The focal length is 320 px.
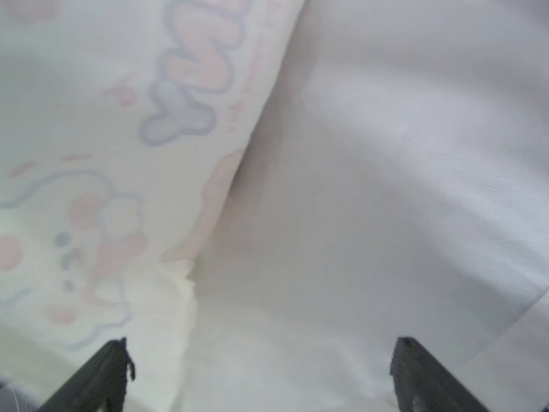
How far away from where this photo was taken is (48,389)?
176mm

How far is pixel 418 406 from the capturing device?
8.9 cm

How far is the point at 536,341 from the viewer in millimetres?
161

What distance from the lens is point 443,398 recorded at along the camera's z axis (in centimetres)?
7.9

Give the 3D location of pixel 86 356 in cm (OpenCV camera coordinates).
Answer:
(-11.6, 8.6, 19.7)

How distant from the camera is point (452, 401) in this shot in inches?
3.02

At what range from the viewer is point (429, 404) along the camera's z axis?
83 mm

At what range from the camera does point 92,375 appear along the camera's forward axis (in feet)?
0.26

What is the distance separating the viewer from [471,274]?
17.2cm

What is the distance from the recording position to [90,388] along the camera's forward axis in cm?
7.6

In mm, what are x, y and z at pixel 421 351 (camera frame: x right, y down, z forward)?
(38, 35, 92)

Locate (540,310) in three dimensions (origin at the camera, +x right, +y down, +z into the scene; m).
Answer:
(0.117, 0.042, 0.159)
